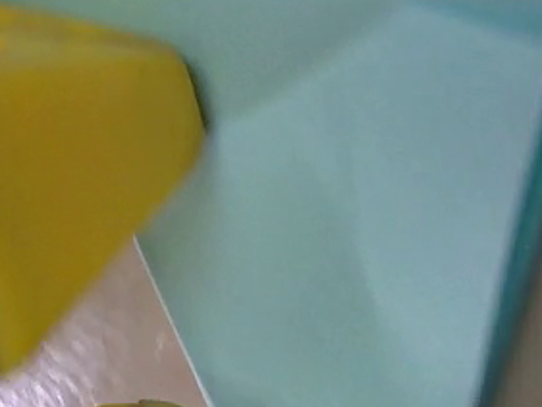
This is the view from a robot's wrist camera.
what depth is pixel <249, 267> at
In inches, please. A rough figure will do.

4

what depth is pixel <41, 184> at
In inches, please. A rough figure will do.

3

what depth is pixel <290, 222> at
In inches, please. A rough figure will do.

4

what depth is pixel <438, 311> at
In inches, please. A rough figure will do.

4

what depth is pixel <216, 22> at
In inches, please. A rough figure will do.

4

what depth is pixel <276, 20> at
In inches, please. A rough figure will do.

4

